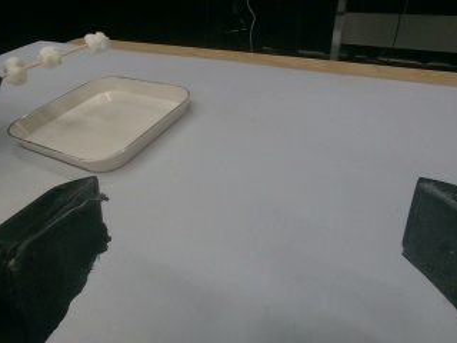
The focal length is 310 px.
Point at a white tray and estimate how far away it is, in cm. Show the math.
Position in the image: (92, 129)
Edges: (46, 154), (177, 85)
Size in the image = √((177 - 46)² + (154 - 85)²) = 148 px
True size ≈ 15.6 cm
Distance = focal length · true size / size in the image = 310 · 15.6 / 148 = 32.7 cm
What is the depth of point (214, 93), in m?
0.378
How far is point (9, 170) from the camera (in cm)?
28.6
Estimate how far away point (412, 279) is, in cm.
17.3
